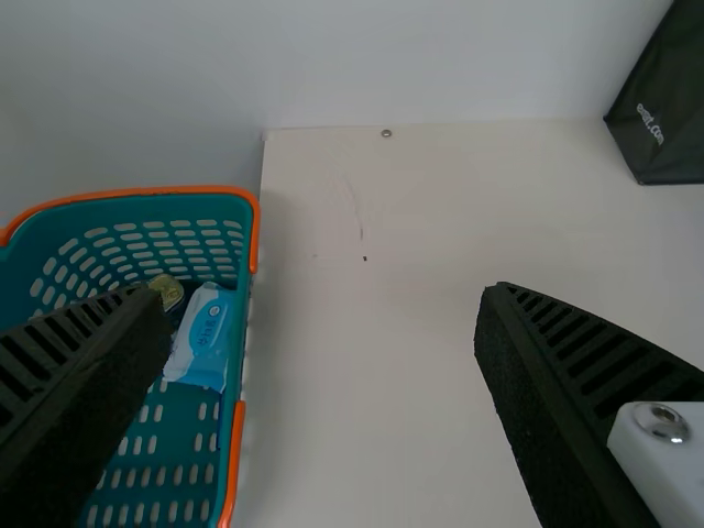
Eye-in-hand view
Input: Next: the basket located at (254, 227) or the surface at (586, 229), which is closer to the camera?
Output: basket located at (254, 227)
